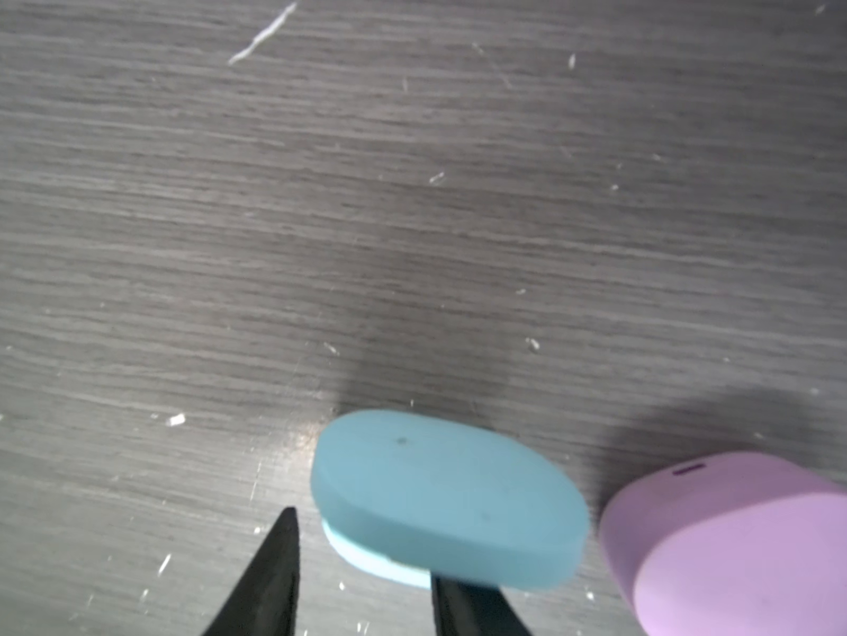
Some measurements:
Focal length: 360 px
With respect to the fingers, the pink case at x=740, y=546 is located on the right.
